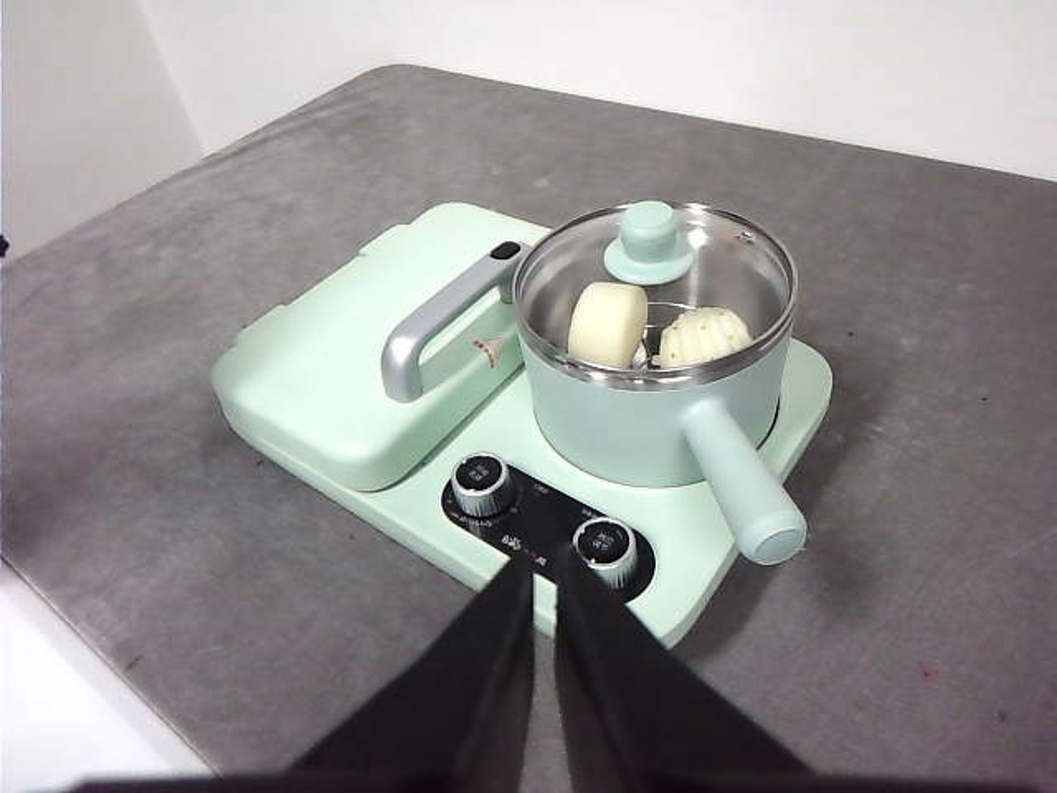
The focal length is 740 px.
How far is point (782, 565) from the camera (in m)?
0.44
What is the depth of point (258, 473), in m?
0.55
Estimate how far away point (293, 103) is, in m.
1.33
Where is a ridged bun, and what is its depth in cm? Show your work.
Position in the image: (706, 337)
Edge pixels: (660, 347), (744, 321)
Size in pixels = √((744 − 660)² + (347 − 321)²) = 88 px
Actual size ≈ 4.9 cm
Depth = focal length × actual size ÷ size in pixels = 740 × 4.9 ÷ 88 = 41.2 cm
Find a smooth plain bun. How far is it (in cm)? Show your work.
Position in the image: (606, 321)
Edge pixels: (571, 316), (642, 330)
Size in pixels = √((642 − 571)² + (330 − 316)²) = 72 px
Actual size ≈ 4.3 cm
Depth = focal length × actual size ÷ size in pixels = 740 × 4.3 ÷ 72 = 44.2 cm
